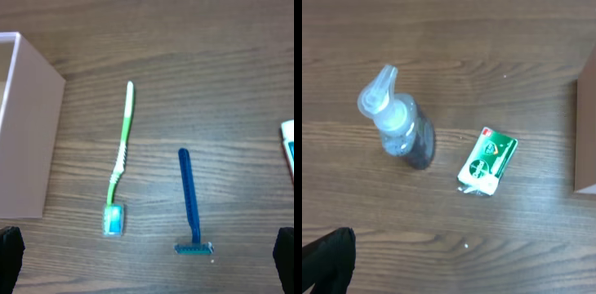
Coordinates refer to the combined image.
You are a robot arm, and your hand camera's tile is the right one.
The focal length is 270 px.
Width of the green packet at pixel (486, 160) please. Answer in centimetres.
Approximately 5cm
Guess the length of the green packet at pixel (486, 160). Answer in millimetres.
Approximately 94mm
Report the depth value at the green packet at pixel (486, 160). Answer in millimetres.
Approximately 377mm
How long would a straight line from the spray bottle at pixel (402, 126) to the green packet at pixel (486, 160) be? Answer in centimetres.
Approximately 13cm
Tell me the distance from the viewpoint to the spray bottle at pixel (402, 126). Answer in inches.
Approximately 12in
